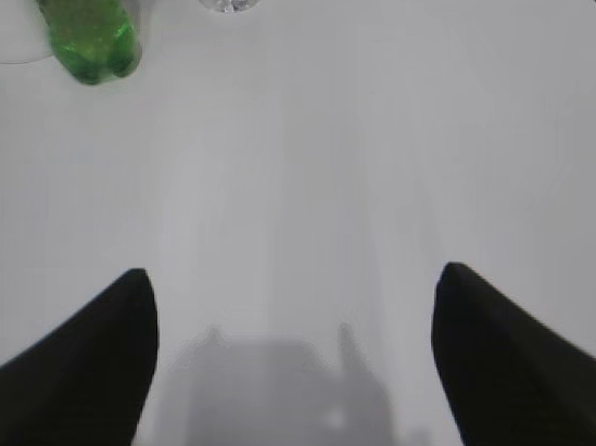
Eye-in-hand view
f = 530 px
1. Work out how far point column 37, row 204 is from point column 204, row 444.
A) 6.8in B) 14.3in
A)
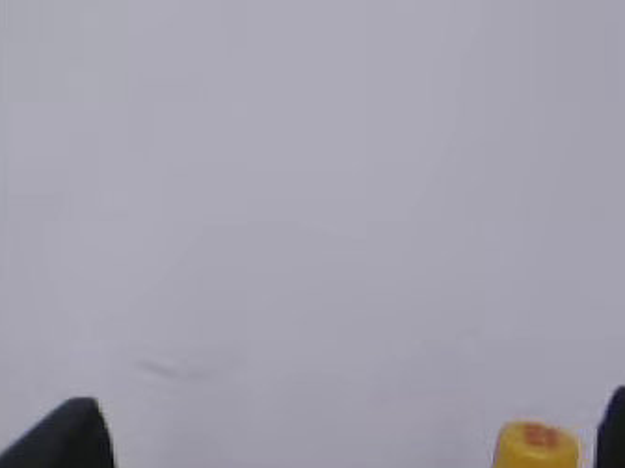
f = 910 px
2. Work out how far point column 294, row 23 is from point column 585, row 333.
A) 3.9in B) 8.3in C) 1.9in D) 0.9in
B)
